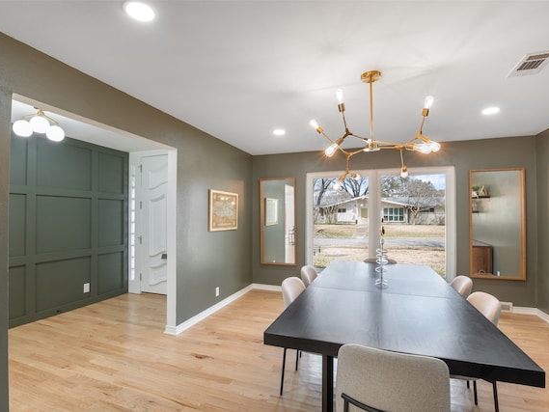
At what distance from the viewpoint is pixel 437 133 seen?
12.5 feet

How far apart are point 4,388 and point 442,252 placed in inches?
199

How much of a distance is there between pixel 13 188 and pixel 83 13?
293cm

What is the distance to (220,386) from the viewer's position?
2.21 m

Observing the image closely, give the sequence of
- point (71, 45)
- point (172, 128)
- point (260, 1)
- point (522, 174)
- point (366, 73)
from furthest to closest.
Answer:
1. point (522, 174)
2. point (172, 128)
3. point (366, 73)
4. point (71, 45)
5. point (260, 1)

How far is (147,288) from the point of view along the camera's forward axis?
4827mm

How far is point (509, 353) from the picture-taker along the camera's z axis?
1.25 metres

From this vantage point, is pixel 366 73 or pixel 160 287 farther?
pixel 160 287

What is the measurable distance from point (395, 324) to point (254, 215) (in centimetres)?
377

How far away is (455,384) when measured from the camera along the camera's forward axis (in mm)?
2304

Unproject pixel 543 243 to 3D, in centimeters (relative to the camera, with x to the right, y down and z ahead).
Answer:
(353, 49, 372)

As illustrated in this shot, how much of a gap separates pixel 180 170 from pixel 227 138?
103 centimetres

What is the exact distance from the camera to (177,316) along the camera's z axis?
316cm

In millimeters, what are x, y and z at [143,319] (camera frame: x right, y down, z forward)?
(-1724, 1492, 3592)

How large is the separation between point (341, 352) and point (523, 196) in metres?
4.25

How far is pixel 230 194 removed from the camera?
4367 millimetres

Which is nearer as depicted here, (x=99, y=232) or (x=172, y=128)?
(x=172, y=128)

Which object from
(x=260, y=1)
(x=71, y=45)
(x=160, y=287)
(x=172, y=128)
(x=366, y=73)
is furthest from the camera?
(x=160, y=287)

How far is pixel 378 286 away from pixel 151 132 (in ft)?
8.67

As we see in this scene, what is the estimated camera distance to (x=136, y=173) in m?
4.88

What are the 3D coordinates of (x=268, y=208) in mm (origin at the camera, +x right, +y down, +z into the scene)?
(-113, 52, 5163)

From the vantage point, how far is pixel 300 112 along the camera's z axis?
2.97 metres
